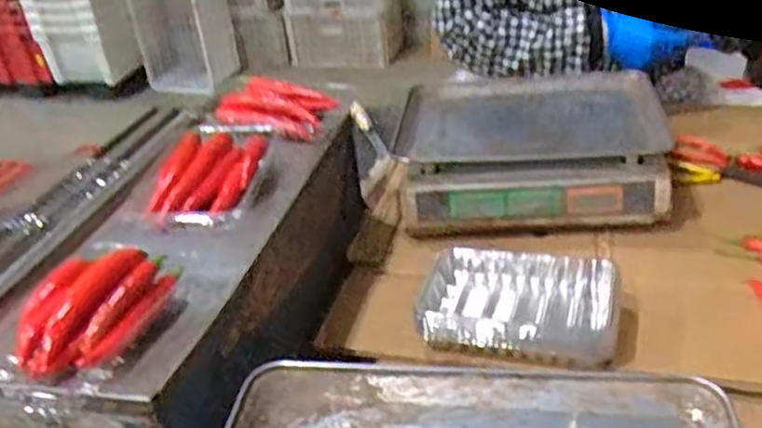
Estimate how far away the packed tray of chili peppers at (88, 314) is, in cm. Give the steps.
Endpoints: (34, 379), (161, 254)
Physical span ≈ 13.2 cm
Span in pixels = sqrt((161 - 34)^2 + (379 - 254)^2) = 178 px
Focal length ≈ 690 px
Distance = focal length * physical span / span in pixels = 690 * 13.2 / 178 = 51.2 cm
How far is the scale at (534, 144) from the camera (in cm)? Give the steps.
Endpoints: (393, 153), (672, 138)
Physical span ≈ 38.3 cm
Span in pixels = sqrt((672 - 393)^2 + (153 - 138)^2) = 279 px
Distance = focal length * physical span / span in pixels = 690 * 38.3 / 279 = 94.7 cm
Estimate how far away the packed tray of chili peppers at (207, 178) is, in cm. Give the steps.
Endpoints: (146, 215), (266, 137)
Physical span ≈ 14.0 cm
Span in pixels = sqrt((266 - 146)^2 + (215 - 137)^2) = 143 px
Distance = focal length * physical span / span in pixels = 690 * 14.0 / 143 = 67.6 cm
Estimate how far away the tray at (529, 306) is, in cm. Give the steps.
Endpoints: (415, 301), (618, 318)
Physical span ≈ 20.6 cm
Span in pixels = sqrt((618 - 415)^2 + (318 - 301)^2) = 204 px
Distance = focal length * physical span / span in pixels = 690 * 20.6 / 204 = 69.7 cm
